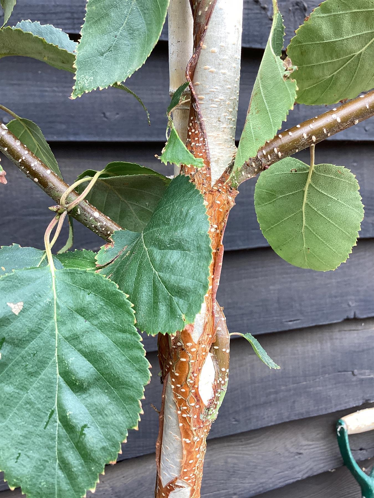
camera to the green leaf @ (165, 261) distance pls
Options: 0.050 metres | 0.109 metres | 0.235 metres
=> 0.235 metres
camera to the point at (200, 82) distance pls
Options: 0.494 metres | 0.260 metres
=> 0.260 metres
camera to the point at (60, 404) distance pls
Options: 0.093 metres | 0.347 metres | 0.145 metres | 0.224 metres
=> 0.224 metres
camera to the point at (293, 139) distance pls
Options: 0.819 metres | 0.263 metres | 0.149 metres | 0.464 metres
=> 0.263 metres
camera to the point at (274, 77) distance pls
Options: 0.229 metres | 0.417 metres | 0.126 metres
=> 0.229 metres
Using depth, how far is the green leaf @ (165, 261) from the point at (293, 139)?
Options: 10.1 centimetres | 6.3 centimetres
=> 10.1 centimetres
